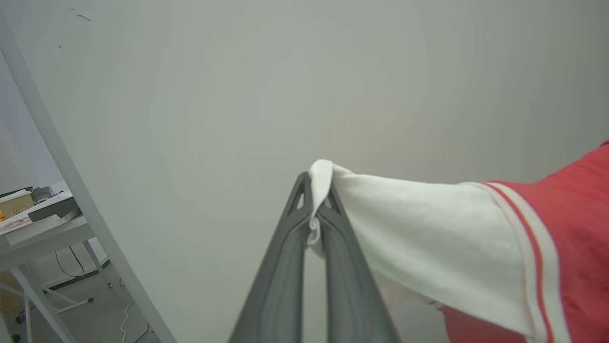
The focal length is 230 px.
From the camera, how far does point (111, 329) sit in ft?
3.863

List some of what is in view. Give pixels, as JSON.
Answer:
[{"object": "garment", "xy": [427, 238]}]

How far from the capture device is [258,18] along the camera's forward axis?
356 millimetres
